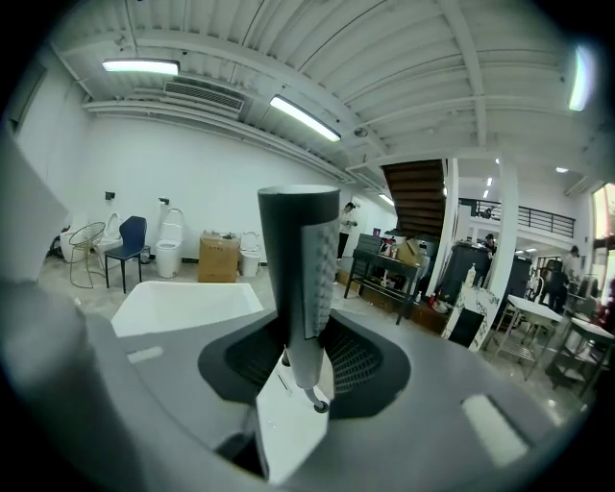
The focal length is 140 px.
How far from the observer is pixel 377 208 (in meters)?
5.321

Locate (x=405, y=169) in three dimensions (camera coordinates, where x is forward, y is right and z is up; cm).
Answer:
(266.0, 211.5, 156.5)

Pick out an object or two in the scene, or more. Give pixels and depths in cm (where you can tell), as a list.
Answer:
- chair (128,251)
- tub (184,299): 71.0 cm

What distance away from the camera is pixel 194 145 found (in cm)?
197.1

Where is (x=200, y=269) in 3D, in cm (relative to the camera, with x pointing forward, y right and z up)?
(181.0, -155.8, -41.1)

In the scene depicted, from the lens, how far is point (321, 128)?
6.059 feet

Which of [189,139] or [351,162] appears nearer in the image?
[189,139]

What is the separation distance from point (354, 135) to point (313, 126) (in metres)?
0.978

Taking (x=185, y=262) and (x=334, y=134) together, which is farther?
(x=185, y=262)

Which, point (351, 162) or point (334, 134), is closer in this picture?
point (334, 134)

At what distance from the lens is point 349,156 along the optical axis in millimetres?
2996

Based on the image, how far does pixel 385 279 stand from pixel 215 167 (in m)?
3.571

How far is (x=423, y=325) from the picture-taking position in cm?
163.0

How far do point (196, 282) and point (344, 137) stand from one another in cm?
357.9

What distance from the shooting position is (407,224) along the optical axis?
12.053 ft

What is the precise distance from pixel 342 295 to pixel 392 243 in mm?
1401

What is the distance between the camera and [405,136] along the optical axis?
1.908 m

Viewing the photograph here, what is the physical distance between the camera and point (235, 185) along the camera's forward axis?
258.1 cm
